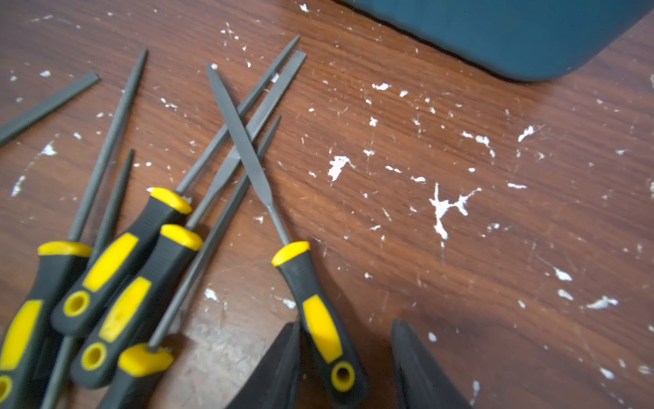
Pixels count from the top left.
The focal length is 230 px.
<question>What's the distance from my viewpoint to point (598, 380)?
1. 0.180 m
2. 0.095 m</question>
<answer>2.</answer>
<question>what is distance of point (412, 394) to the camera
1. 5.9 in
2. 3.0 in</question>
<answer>2.</answer>
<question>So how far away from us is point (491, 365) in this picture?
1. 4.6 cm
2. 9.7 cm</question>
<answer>2.</answer>
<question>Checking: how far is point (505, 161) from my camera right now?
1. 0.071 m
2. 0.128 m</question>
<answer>2.</answer>
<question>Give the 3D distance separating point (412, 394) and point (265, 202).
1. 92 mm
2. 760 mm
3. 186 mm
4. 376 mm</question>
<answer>1.</answer>
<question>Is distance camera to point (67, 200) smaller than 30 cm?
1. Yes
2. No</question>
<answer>1.</answer>
